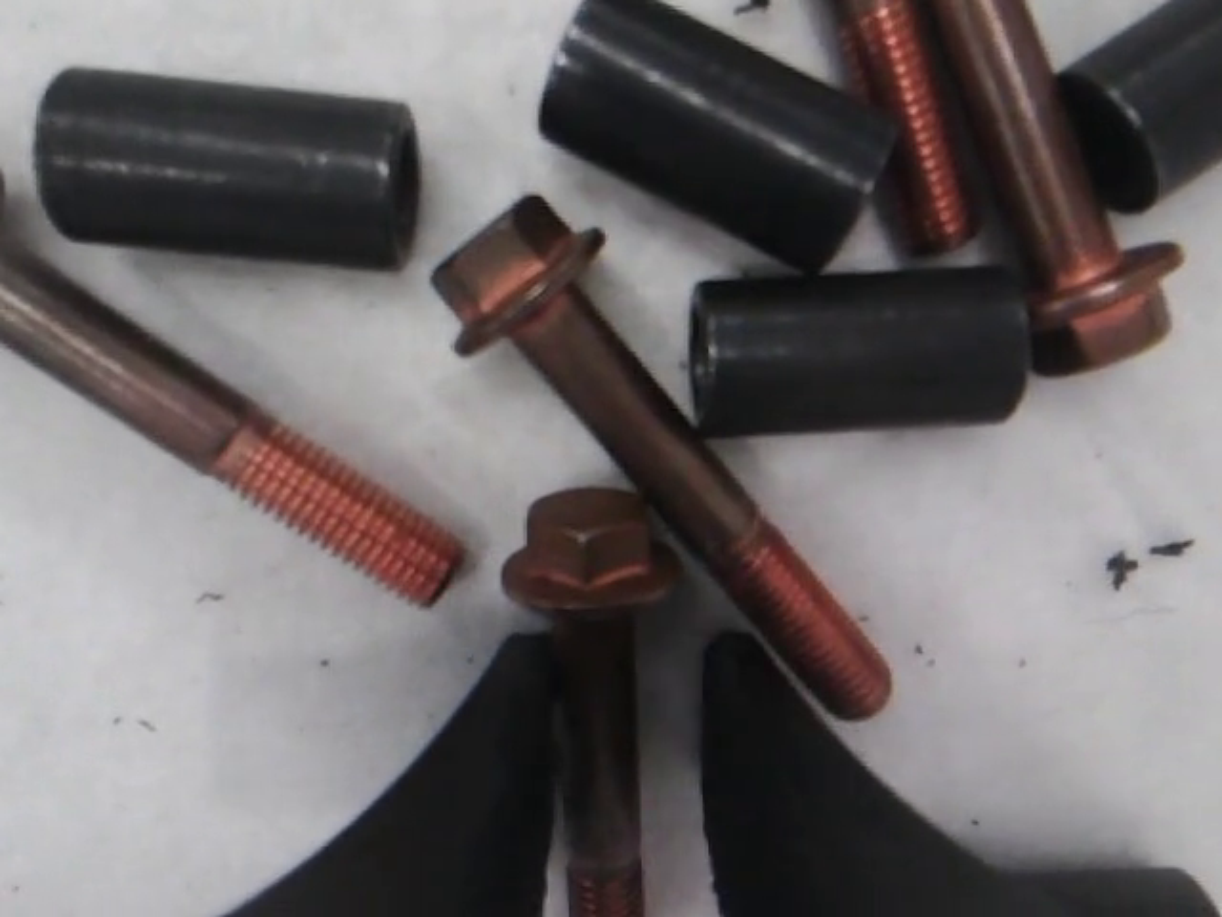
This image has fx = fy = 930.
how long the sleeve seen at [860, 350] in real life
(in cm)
about 3.8cm
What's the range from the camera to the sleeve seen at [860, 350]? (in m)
about 0.107m
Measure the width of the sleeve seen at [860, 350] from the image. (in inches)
about 0.7in
